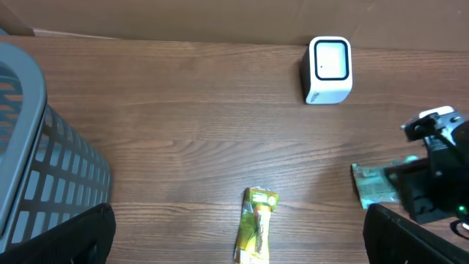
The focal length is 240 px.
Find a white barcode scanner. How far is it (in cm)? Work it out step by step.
Location: (326, 61)
Endpoints: (326, 36), (326, 103)
Span in the image = 103 - 36 = 67 px
Real span ~ 14.0 cm
Distance = focal length * real span / span in the image = 240 * 14.0 / 67 = 50.1 cm
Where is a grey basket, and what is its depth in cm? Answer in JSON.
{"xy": [56, 180], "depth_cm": 25.9}
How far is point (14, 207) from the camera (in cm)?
17.6
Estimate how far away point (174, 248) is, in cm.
41.8
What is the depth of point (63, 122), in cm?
28.4
